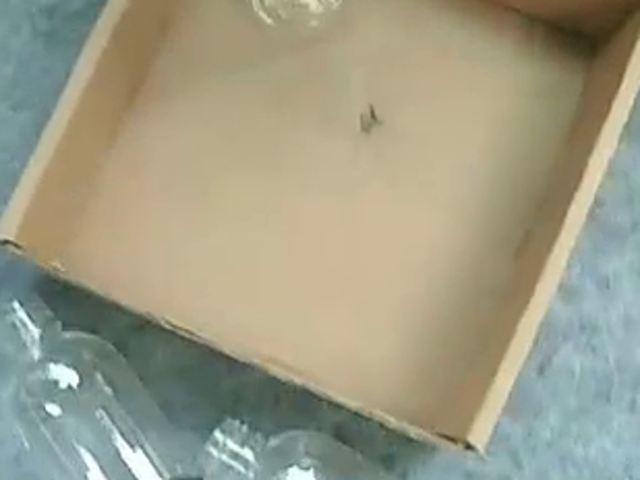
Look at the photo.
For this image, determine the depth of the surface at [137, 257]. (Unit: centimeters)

30.6 cm

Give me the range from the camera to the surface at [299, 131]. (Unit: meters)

0.317 m

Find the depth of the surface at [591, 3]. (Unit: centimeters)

30.7 cm

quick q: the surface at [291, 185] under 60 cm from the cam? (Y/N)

Y

